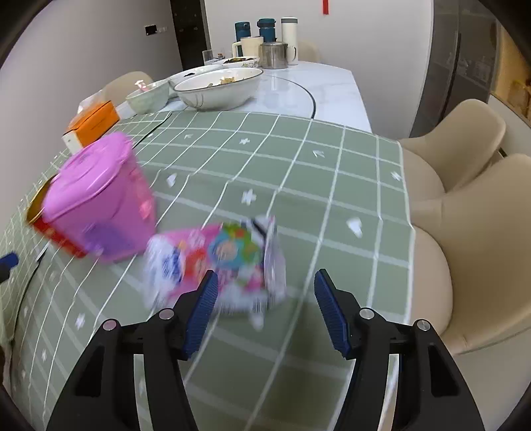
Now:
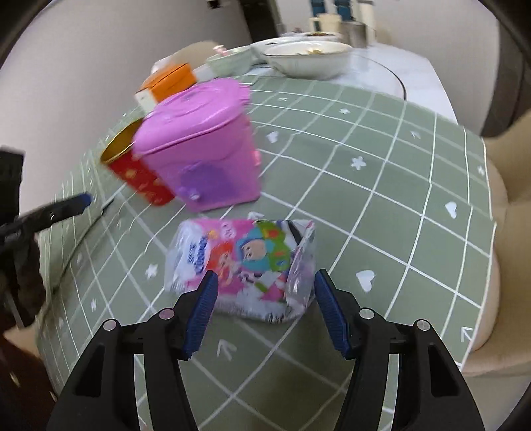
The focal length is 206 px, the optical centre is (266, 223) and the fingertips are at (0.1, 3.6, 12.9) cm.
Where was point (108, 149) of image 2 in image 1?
[32, 207]
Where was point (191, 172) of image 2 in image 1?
[90, 231]
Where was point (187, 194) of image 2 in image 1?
[94, 249]
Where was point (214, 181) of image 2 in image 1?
[111, 236]
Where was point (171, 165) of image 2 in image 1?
[75, 227]
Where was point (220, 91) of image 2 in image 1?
[105, 151]
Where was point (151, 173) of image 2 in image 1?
[63, 234]
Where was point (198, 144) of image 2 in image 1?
[89, 207]
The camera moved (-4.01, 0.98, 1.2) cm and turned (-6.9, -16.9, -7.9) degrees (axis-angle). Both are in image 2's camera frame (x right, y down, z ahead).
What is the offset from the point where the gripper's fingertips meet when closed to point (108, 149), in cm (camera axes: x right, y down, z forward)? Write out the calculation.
Match in image 1: (32, 207)
Lens distortion: too large to triangulate
Depth: about 15.7 cm
Right of the camera: about -16.5 cm
Down from the camera: about -7.7 cm
Offset = (right, down, depth) - fingertips = (-16.5, -7.7, 15.7) - (0.1, 3.6, 12.9) = (-16.6, -11.3, 2.8) cm
Between the fingers? no
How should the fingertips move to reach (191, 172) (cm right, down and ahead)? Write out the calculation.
Match in image 1: (90, 231)
Lens distortion: noticeable, but triangulation still works here
Corrected for the turn = (90, 231) rotated by (6.9, 16.9, 7.9) degrees = (177, 190)
Parallax in y = 190 - 172 = 18 px
Pixels from centre = 190 - 223 = -33 px
Depth = (focal length * move down - pixels from centre * move ahead) / parallax = (206 * 0.98 - (-33) * 1.2) / 18 = (201.88 - (-39.6)) / 18 = 241.48 / 18 = 13.4 cm
Right of the camera: about -5.2 cm
Down from the camera: about -3.6 cm
Offset = (right, down, depth) - fingertips = (-5.2, -3.6, 13.4) - (0.1, 3.6, 12.9) = (-5.3, -7.2, 0.5) cm
Between the fingers? no
